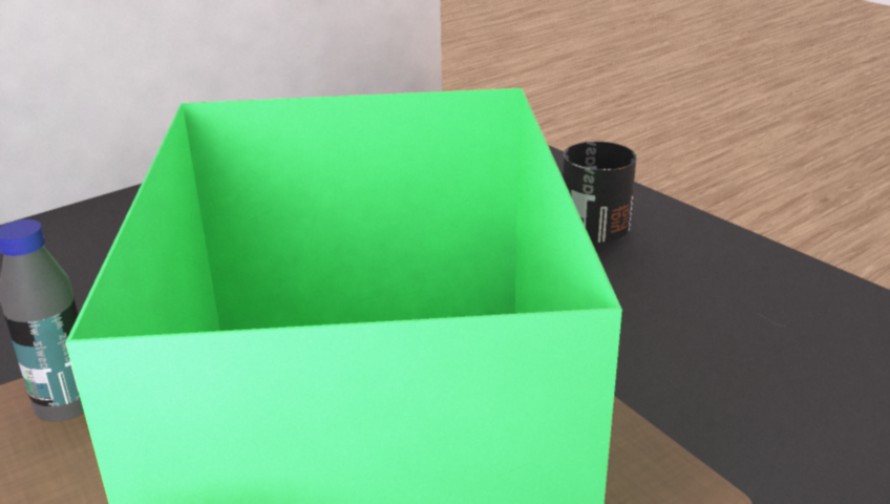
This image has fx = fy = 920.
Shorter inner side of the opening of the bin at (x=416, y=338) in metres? 0.249
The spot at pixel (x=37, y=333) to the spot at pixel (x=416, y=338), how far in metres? 0.366
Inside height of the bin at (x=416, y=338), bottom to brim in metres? 0.217
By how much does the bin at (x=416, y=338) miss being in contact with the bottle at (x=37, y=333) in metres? 0.088
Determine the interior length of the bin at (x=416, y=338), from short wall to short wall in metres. 0.301
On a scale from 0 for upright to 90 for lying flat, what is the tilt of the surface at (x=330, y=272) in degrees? 0
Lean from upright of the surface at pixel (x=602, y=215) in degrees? 0
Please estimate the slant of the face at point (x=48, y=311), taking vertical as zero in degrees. 0
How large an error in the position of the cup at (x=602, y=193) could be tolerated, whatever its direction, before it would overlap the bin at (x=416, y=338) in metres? 0.176
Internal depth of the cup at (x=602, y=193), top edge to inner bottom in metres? 0.075
